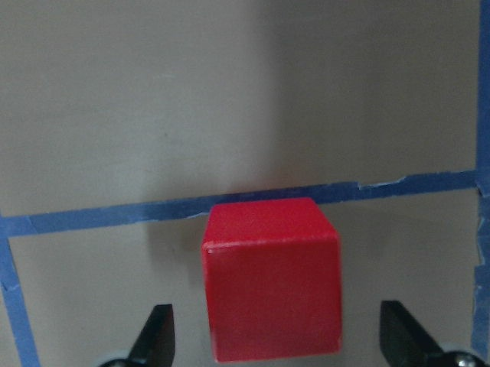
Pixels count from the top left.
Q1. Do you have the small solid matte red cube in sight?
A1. yes

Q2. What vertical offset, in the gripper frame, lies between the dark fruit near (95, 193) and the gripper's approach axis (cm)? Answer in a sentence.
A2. I'd need a view that shows the dark fruit, and this one doesn't.

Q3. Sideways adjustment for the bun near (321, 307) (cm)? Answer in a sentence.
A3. I can't answer that: there isn't a bun in the photo.

